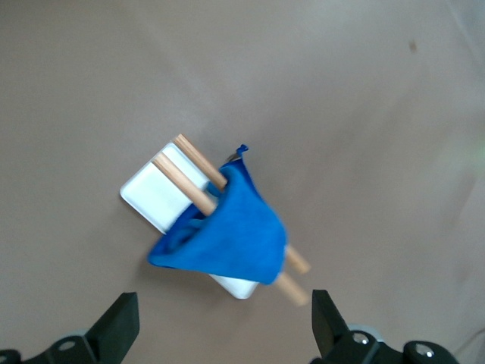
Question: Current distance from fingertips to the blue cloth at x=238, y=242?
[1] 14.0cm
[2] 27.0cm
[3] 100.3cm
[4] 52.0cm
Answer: 1

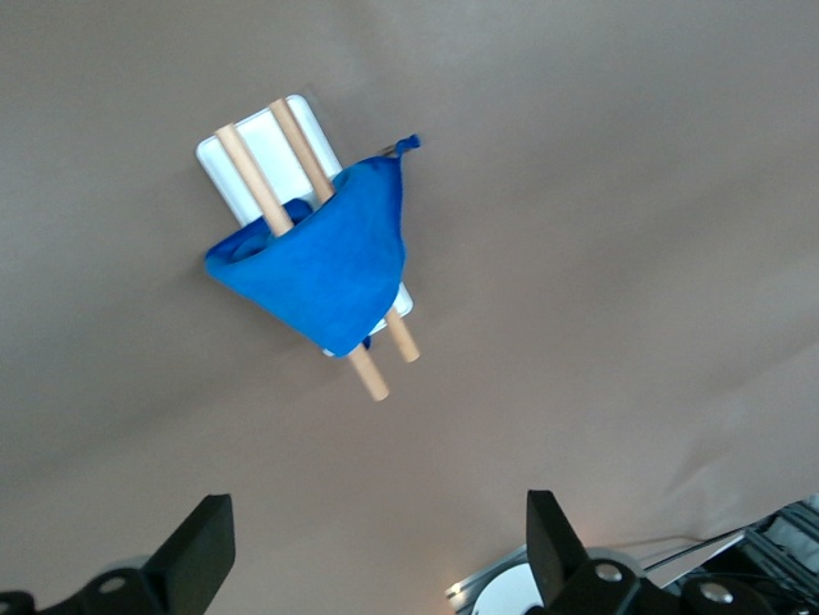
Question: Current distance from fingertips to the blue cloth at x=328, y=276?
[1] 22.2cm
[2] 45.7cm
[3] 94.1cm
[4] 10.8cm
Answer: 1

